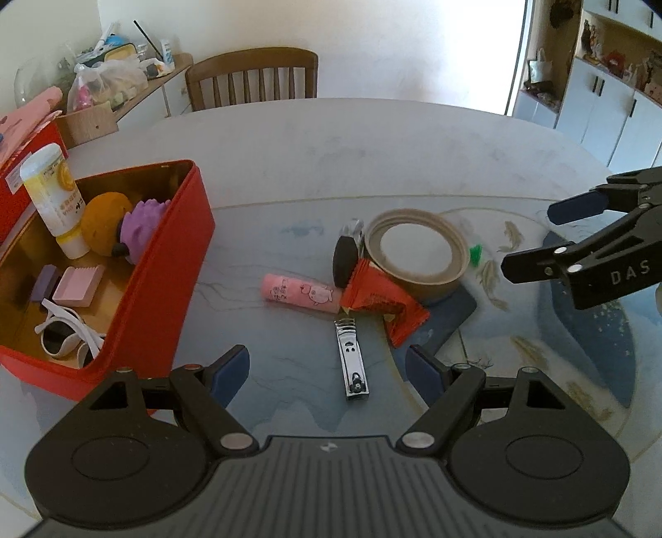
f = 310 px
Q: In this picture, how far from the camera is the surface at (452,239) (cm)?
A: About 21.7 cm.
Q: Find the depth of the surface at (574,269). Give it in cm.
A: About 10.2 cm.
Q: camera to the surface at (459,65) distance pls
Give it in cm.
A: About 93.4 cm.
Q: Is the surface at (482,182) at less than 20 cm from the camera? (yes/no)
A: No.
